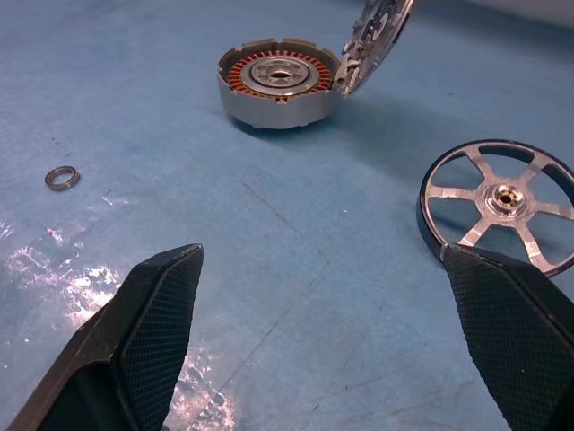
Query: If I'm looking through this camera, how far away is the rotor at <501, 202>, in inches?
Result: Roughly 7.7in from the viewpoint.
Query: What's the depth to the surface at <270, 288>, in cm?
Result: I'd estimate 19.1cm.
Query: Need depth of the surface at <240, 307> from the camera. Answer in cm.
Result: It's about 18.4cm away.
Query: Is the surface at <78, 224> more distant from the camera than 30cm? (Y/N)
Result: N
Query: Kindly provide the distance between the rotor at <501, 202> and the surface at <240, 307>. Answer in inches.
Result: Estimated: 6.1in.
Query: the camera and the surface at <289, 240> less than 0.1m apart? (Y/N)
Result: N
